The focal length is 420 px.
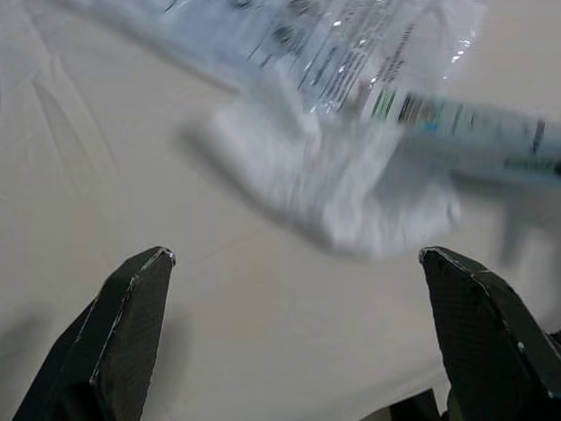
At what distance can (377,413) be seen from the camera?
0.212m

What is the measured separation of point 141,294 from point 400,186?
0.188m

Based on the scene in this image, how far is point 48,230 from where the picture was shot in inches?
8.58

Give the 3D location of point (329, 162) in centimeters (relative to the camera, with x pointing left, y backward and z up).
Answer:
(-2.8, -24.7, 2.8)

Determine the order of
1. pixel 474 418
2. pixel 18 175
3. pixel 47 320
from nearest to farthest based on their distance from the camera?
pixel 474 418 → pixel 47 320 → pixel 18 175

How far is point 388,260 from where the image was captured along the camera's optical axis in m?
0.229

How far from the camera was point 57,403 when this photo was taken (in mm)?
61

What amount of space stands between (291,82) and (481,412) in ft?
0.728

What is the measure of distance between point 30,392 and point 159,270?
39mm

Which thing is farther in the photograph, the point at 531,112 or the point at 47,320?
the point at 531,112

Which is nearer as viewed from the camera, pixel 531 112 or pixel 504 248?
pixel 504 248

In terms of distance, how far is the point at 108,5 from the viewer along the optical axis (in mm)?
279

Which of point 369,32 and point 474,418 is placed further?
point 369,32

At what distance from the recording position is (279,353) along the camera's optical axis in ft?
0.681

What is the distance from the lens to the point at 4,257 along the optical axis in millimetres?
209

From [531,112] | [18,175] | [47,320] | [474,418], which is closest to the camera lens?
[474,418]

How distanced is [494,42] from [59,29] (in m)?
0.285

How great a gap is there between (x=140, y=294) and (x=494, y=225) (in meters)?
0.217

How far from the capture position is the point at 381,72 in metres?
0.264

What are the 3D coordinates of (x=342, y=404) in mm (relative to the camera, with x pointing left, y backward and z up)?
(-30, -205, -94)

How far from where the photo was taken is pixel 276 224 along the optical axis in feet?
0.756

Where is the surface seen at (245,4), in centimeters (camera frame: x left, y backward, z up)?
(2.4, -28.5, 13.8)

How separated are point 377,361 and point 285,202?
0.095 m
